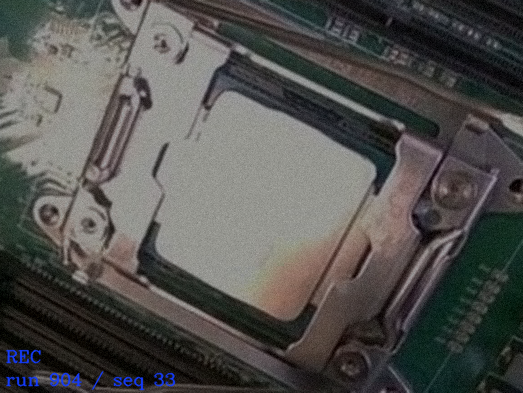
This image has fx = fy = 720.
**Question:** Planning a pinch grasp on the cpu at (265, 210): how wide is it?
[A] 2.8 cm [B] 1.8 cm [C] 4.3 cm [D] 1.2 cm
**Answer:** C

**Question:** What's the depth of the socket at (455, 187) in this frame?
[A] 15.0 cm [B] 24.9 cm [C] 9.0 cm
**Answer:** A

